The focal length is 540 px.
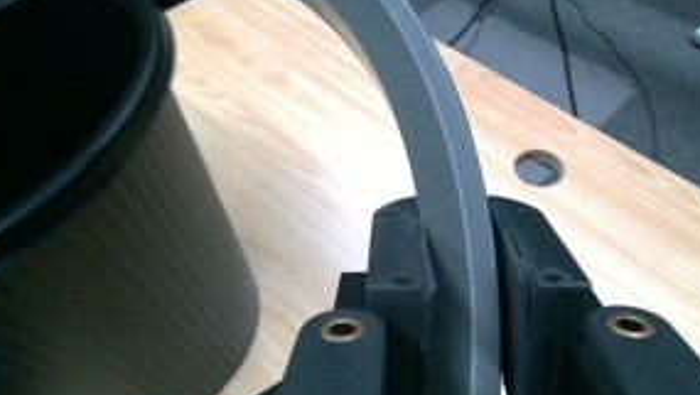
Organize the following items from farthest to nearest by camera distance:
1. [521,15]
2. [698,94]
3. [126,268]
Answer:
[521,15], [698,94], [126,268]

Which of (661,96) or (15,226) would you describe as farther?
(661,96)

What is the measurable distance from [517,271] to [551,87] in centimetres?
158.4

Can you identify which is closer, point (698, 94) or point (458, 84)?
point (458, 84)

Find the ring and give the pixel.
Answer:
[381, 13]

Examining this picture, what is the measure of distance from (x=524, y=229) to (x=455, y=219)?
0.039ft

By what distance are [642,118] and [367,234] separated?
47.96 inches

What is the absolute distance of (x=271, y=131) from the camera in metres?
0.611

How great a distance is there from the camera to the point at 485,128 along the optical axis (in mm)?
572

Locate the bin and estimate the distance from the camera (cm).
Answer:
(72, 283), 26.5 cm

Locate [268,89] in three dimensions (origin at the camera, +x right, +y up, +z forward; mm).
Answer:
(-94, 129, 653)

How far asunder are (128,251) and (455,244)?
0.236 metres

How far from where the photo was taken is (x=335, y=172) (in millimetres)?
562

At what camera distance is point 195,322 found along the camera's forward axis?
36.7cm

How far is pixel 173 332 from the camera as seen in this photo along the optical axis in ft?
1.148

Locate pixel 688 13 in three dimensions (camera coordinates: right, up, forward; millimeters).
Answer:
(1108, 606, 1640)

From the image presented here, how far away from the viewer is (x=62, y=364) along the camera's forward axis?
302mm

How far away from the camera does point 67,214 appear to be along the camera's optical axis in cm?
22.8

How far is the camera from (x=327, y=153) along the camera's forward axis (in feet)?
1.903
